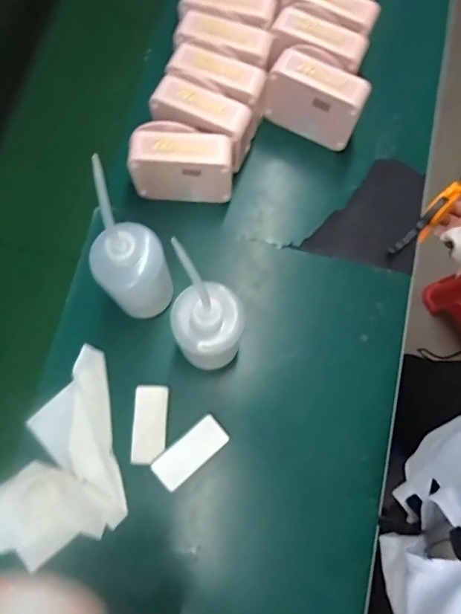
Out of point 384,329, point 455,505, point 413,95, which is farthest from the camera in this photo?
point 413,95

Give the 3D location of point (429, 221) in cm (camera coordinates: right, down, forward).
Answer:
(26.9, -11.6, 61.9)

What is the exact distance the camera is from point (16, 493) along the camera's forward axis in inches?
20.97

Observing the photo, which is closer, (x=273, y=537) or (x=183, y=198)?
(x=273, y=537)

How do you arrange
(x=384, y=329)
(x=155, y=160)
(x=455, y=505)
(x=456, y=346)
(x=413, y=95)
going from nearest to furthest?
1. (x=455, y=505)
2. (x=155, y=160)
3. (x=384, y=329)
4. (x=413, y=95)
5. (x=456, y=346)

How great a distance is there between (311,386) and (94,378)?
273mm

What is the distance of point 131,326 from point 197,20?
1.329 feet

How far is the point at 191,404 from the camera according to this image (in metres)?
0.573

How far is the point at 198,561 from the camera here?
54.8 cm

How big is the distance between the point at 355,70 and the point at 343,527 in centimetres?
56.8

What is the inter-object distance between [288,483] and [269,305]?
0.225 metres

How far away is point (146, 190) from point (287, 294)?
23.6 cm

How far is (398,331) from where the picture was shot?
0.600 meters

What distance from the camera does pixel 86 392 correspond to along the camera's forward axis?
0.566 metres

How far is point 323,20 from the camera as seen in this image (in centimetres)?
59.5

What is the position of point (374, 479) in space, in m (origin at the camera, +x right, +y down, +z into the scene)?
(0.174, 0.208, 0.553)

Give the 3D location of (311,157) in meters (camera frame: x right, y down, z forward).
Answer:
(0.117, -0.217, 0.662)

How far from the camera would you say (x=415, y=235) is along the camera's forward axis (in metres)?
0.613

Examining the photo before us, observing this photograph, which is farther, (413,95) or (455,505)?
(413,95)

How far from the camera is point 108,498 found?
542mm

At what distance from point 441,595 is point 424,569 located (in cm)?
1.8

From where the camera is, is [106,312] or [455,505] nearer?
[455,505]

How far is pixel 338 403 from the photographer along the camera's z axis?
22.47 inches
